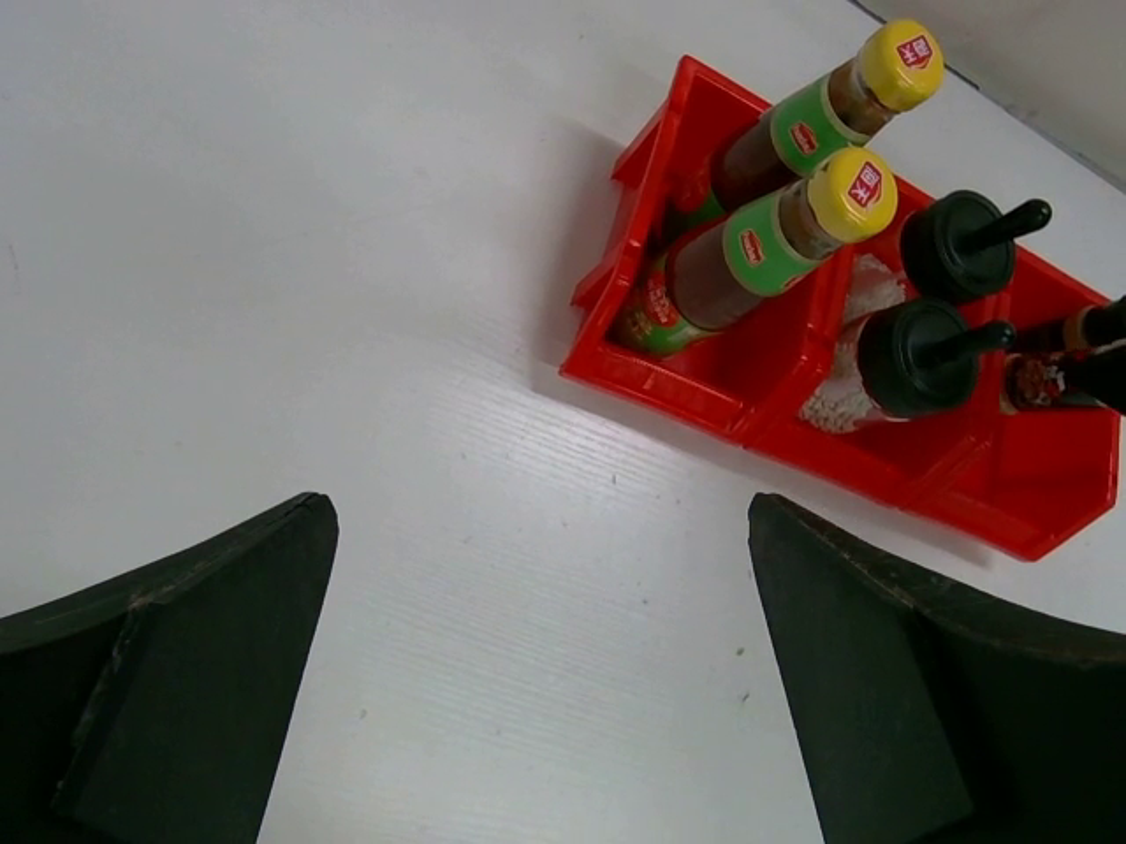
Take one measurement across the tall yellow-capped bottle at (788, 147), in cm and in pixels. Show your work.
Physical size ≈ 15.5 cm
Edges: (664, 239), (935, 40)
Size in the image = √((935 - 664)² + (239 - 40)²) = 336 px
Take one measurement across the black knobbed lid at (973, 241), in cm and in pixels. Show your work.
Physical size ≈ 6.0 cm
Edges: (966, 301), (980, 196)
Size in the image = √((980 - 966)² + (301 - 196)²) = 106 px
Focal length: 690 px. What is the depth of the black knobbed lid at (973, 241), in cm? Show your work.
Depth = focal length · physical size / size in the image = 690 · 6.0 / 106 = 39.1 cm
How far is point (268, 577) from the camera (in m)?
0.12
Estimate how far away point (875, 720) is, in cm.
9.2
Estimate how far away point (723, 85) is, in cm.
37.5
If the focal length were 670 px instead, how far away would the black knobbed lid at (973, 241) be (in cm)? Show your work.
Depth = focal length · physical size / size in the image = 670 · 6.0 / 106 = 37.9 cm
